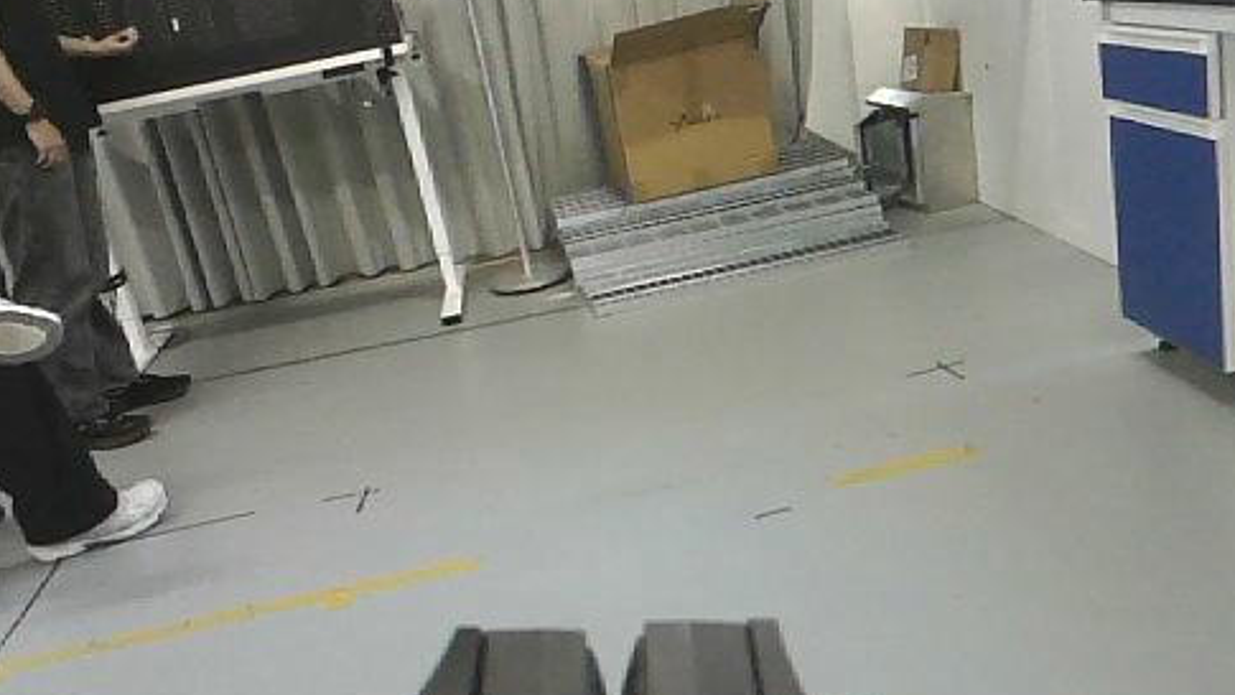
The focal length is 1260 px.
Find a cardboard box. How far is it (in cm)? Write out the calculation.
Location: (678, 85)
Endpoints: (681, 19), (716, 184)
Size in the image = √((716 - 681)² + (184 - 19)²) = 169 px
True size ≈ 52.2 cm
Distance from the camera = focal length · true size / size in the image = 1260 · 52.2 / 169 = 389.2 cm
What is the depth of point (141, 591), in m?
2.414
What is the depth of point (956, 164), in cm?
398.6
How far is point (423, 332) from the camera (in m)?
3.782
